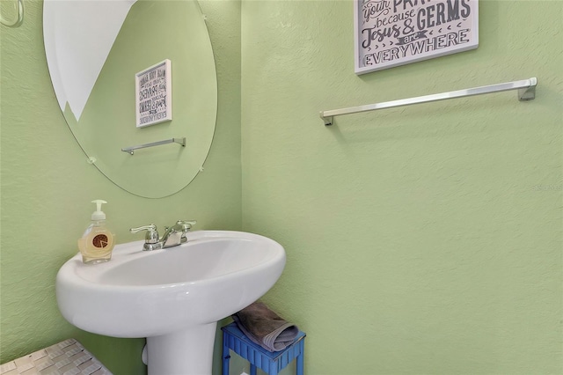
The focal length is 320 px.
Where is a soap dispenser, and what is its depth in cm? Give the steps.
Pixel: (97, 238)
Edge pixels: (94, 263), (100, 199)
Apparent span = √((100 − 94)² + (263 − 199)²) = 64 px
True span ≈ 15.7 cm
Distance = focal length × true span / apparent span = 320 × 15.7 / 64 = 78.5 cm
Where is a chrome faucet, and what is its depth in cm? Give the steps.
Pixel: (168, 236)
Edge pixels: (131, 232), (194, 224)
Apparent span = √((194 − 131)² + (232 − 224)²) = 64 px
True span ≈ 18.4 cm
Distance = focal length × true span / apparent span = 320 × 18.4 / 64 = 92.0 cm
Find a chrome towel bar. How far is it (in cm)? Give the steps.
Pixel: (521, 86)
Edge pixels: (320, 114), (537, 83)
Apparent span = √((537 − 320)² + (114 − 83)²) = 219 px
True span ≈ 53.4 cm
Distance = focal length × true span / apparent span = 320 × 53.4 / 219 = 78.0 cm
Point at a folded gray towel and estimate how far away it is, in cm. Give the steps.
Pixel: (266, 327)
Edge pixels: (235, 312), (293, 341)
Apparent span = √((293 − 235)² + (341 − 312)²) = 65 px
True span ≈ 21.5 cm
Distance = focal length × true span / apparent span = 320 × 21.5 / 65 = 105.8 cm
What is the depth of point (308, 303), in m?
1.140
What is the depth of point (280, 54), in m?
1.181
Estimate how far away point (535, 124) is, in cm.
79.6
